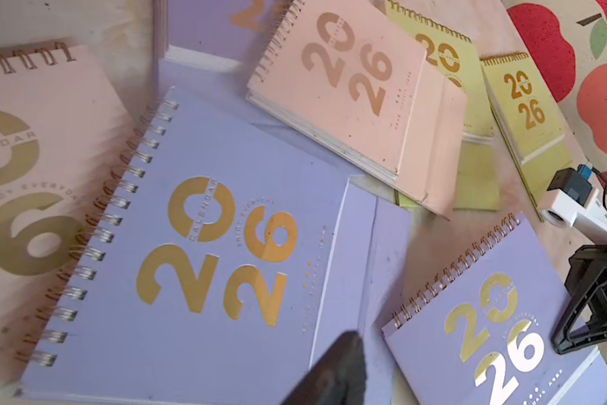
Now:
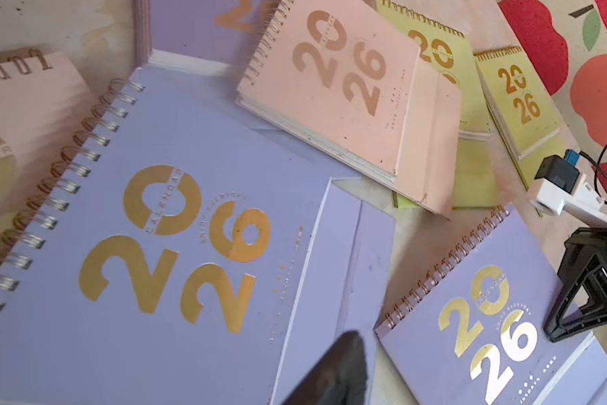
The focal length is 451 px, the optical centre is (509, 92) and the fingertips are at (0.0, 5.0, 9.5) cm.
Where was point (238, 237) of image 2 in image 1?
[270, 239]
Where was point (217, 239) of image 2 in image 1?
[251, 242]
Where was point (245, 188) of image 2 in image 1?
[273, 193]
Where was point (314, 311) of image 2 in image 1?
[338, 303]
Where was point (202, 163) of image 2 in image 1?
[233, 172]
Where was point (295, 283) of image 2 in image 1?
[321, 278]
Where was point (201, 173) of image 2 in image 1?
[233, 182]
